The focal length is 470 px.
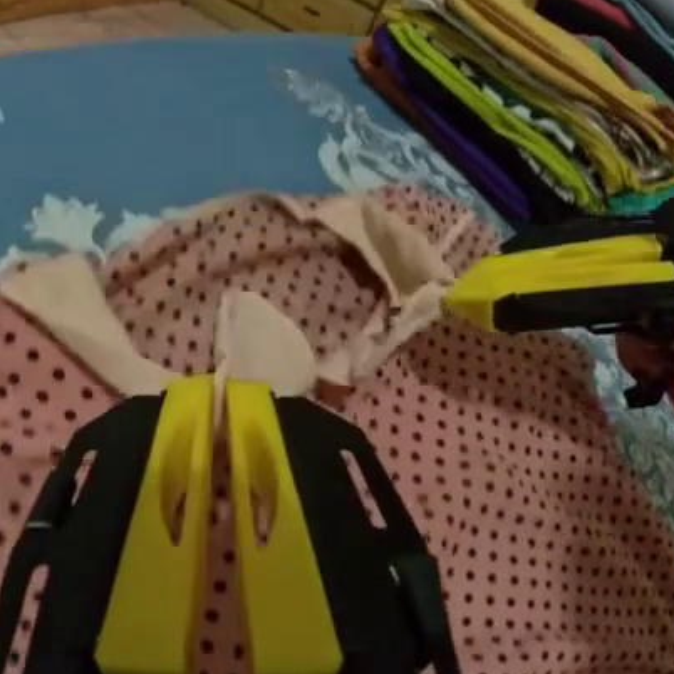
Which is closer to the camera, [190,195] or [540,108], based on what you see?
[190,195]

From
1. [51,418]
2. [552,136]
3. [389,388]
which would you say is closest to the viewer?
[51,418]

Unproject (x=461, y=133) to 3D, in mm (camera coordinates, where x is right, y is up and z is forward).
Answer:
(188, 291, 649)

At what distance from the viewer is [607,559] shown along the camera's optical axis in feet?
1.233

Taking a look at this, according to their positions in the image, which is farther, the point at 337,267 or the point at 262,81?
the point at 262,81

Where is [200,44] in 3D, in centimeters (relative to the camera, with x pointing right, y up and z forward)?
(-17.9, 44.4, 61.6)

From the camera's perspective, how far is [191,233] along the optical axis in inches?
14.84

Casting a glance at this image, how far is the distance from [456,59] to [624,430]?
53.8 centimetres

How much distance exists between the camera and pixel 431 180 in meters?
0.631

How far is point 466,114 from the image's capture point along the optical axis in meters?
0.632

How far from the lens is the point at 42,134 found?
38.6 centimetres

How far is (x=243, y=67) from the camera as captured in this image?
2.019ft

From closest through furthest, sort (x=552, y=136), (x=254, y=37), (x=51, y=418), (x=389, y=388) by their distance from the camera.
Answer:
(x=51, y=418) < (x=389, y=388) < (x=552, y=136) < (x=254, y=37)

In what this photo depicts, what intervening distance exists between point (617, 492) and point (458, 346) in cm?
22.7

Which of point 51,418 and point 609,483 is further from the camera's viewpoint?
point 609,483

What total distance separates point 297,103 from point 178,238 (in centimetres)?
35.0

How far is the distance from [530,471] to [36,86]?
2.137 feet

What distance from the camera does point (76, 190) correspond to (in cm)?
36.6

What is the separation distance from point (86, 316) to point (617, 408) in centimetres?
58.1

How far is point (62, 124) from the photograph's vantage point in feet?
1.332

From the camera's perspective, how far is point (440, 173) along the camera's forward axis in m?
0.654

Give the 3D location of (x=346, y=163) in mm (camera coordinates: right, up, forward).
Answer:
(17, 211, 562)

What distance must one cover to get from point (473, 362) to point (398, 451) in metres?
0.127
